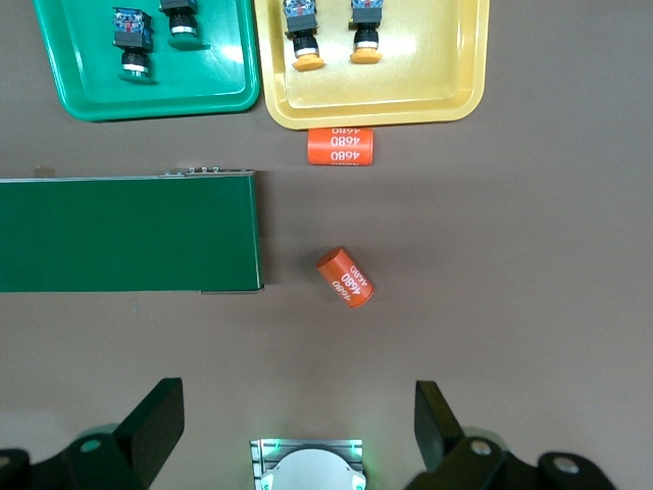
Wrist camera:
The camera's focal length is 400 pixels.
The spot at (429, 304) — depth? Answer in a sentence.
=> The spot at (429, 304) lies at roughly 601 millimetres from the camera.
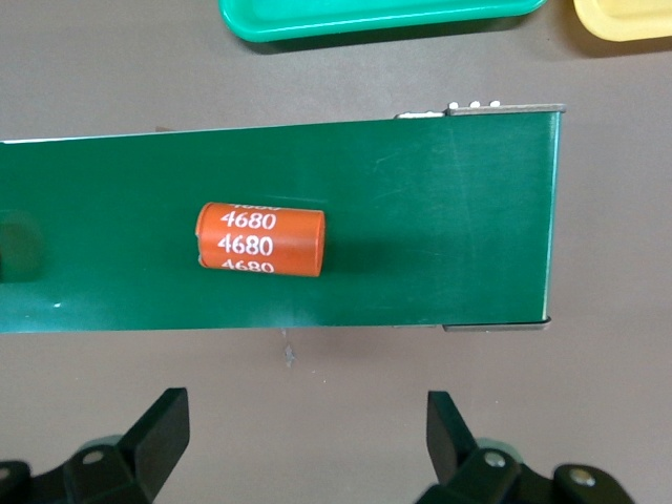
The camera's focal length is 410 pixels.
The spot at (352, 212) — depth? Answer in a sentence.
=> The spot at (352, 212) lies at roughly 290 millimetres from the camera.
